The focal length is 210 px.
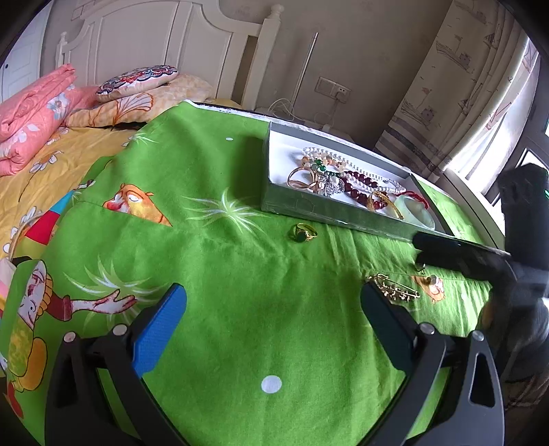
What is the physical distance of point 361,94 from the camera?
858 mm

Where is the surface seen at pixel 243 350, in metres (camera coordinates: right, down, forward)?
(-0.018, 0.073, 0.109)

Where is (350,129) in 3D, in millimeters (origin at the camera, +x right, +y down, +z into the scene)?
(413, -523, 1002)

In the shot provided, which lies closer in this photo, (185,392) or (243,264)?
(185,392)

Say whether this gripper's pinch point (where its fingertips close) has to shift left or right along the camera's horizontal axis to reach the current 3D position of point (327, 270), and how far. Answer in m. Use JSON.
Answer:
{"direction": "right", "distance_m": 0.045}

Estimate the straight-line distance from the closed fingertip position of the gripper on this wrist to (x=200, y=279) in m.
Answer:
0.049

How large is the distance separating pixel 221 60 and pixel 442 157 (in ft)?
3.313

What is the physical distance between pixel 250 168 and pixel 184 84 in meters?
0.778

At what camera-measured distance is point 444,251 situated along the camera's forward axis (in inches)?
4.35

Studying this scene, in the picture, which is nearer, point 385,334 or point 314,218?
point 385,334

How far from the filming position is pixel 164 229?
148 millimetres

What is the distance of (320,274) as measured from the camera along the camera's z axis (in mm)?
164

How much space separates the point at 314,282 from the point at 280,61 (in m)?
1.026

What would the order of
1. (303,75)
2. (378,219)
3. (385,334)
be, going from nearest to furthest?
(385,334)
(378,219)
(303,75)

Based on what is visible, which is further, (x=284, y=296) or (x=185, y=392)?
(x=284, y=296)

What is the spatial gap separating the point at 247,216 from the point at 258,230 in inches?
0.66

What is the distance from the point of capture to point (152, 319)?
0.074 meters

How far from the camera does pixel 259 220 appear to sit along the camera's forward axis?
186 mm

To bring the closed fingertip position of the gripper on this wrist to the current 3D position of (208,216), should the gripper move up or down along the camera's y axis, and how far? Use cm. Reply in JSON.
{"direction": "up", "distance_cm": 4.3}

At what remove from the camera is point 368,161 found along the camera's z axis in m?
0.332

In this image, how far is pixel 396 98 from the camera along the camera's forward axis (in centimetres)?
83.7

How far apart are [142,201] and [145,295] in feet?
0.285

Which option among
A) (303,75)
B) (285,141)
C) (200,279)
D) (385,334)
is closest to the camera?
(385,334)

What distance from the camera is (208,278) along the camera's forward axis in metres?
0.135

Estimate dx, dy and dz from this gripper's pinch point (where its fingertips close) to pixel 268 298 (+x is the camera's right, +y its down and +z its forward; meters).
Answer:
(-0.003, 0.014, 0.008)

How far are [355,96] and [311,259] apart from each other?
3.459 feet

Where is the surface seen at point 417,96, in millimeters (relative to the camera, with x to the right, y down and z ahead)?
(590, -534, 598)
